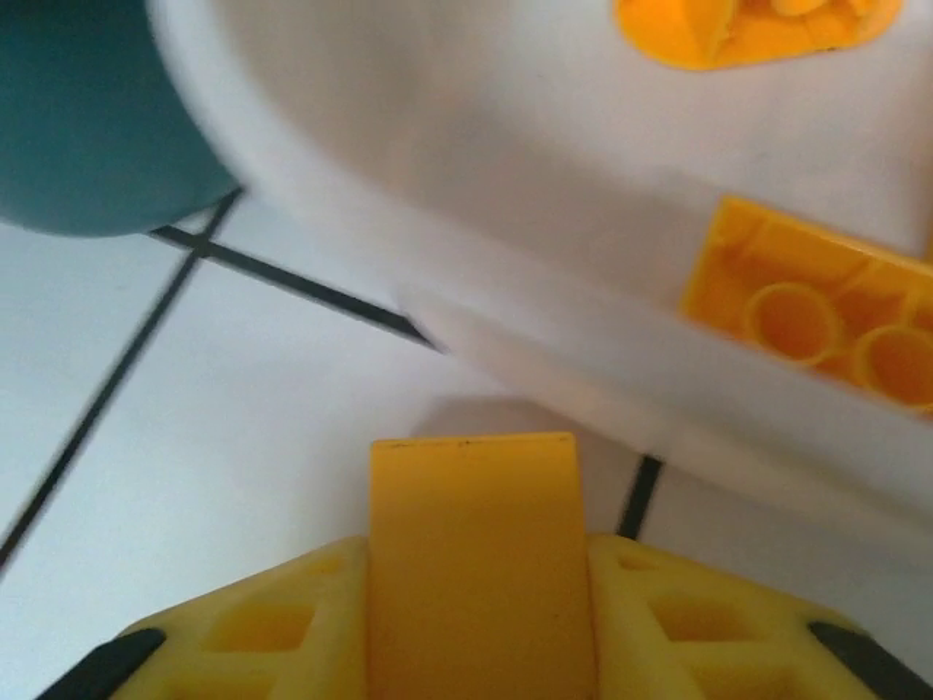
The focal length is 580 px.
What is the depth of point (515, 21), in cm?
12.7
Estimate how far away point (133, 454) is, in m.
0.106
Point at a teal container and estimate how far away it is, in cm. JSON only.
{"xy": [105, 156], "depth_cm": 9.0}
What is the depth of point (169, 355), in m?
0.112
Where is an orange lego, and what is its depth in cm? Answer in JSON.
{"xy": [697, 35], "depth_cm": 12.1}
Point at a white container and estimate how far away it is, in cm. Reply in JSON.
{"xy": [490, 152], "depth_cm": 11.8}
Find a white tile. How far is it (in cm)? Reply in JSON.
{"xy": [225, 465], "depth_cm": 10.5}
